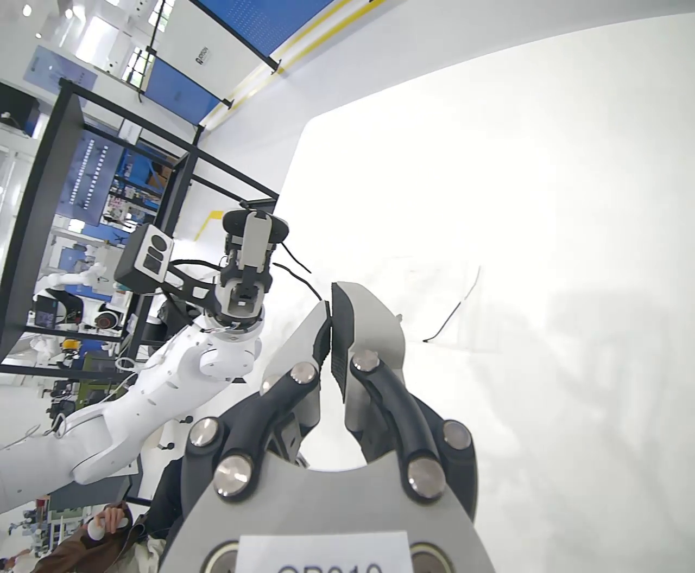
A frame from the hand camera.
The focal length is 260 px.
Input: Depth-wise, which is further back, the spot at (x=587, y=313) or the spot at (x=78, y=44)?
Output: The spot at (x=78, y=44).
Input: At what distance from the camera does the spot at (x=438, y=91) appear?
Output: Roughly 14.1 in.
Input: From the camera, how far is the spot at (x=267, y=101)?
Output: Roughly 102.7 in.
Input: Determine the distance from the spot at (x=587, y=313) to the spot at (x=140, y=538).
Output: Roughly 54.5 in.
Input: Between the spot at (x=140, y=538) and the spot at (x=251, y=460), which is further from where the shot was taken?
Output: The spot at (x=140, y=538).
